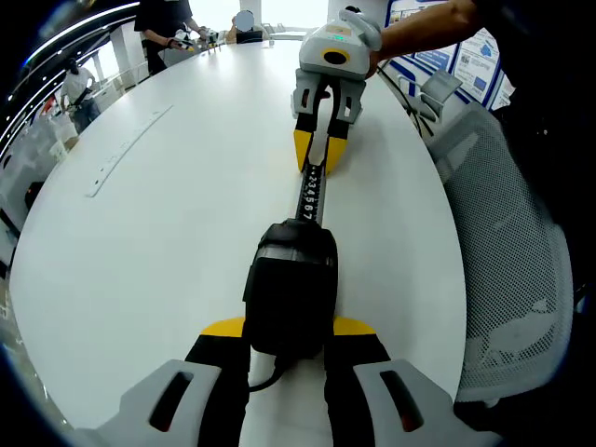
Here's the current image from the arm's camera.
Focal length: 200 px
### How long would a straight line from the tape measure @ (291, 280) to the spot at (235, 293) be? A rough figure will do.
10 centimetres

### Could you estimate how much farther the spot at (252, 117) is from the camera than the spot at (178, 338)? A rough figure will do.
17 centimetres

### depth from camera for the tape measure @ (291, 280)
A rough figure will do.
8 centimetres

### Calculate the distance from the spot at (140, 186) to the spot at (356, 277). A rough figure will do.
31 centimetres

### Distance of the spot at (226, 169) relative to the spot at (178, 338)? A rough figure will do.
20 centimetres

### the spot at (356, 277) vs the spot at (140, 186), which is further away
the spot at (140, 186)

